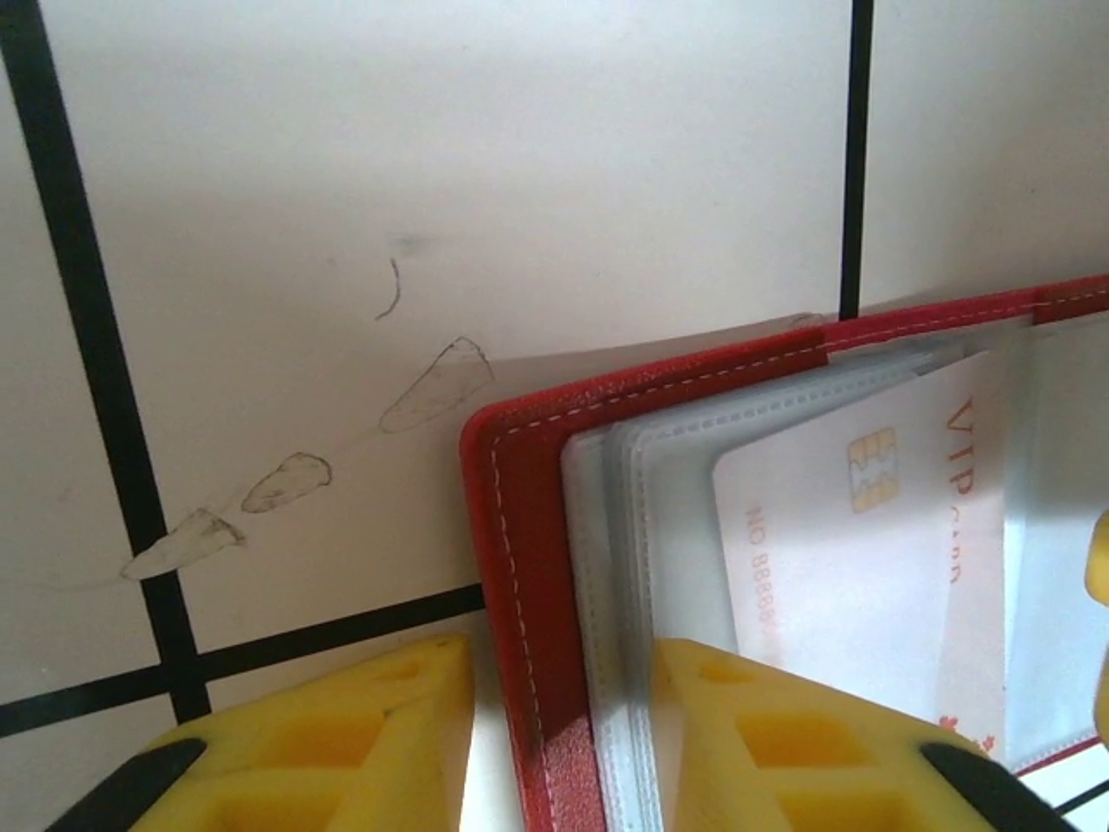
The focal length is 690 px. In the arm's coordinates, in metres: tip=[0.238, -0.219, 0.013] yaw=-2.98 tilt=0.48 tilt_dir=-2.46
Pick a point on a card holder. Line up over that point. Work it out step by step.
Card holder: at (517, 572)
Where the gripper would land: (561, 669)
Error right in the picture ≈ -0.006 m
Error up in the picture ≈ 0.016 m
Picture right, in the arm's axes = (cos(yaw), sin(yaw)) = (cos(-2.98), sin(-2.98)) = (-0.987, -0.161)
Picture up, in the arm's axes = (-sin(yaw), cos(yaw)) = (0.161, -0.987)
Move = error right × picture right + error up × picture up = -0.006 × (-0.987, -0.161) + 0.016 × (0.161, -0.987) = (0.008, -0.015) m
New position = tip + move = (0.238, -0.219) + (0.008, -0.015) = (0.246, -0.234) m
Length of the move = √(0.008² + (-0.015)²) = 0.017 m
Lined up before the move (within 0.02 m)? 0.017 < 0.02, so yes
